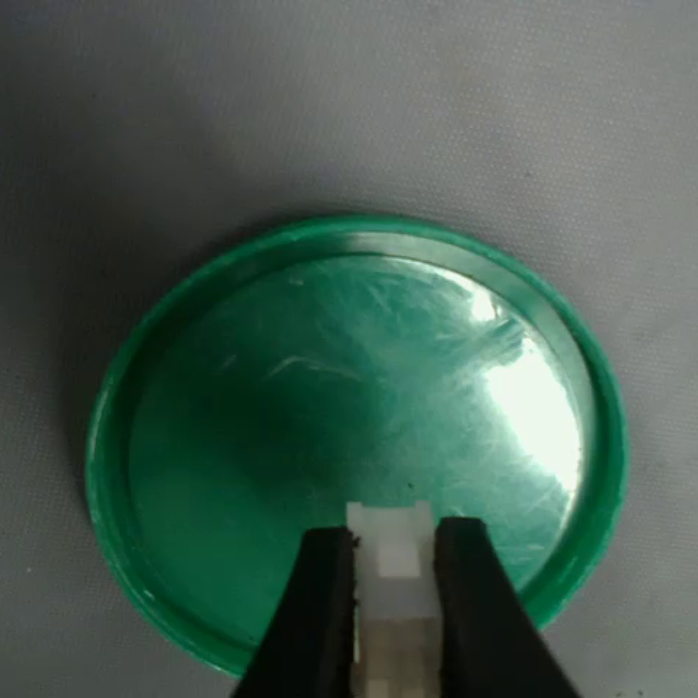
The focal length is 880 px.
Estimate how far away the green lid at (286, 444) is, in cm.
13.9
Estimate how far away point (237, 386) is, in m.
0.139
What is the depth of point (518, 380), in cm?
14.2
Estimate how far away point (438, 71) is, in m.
0.126
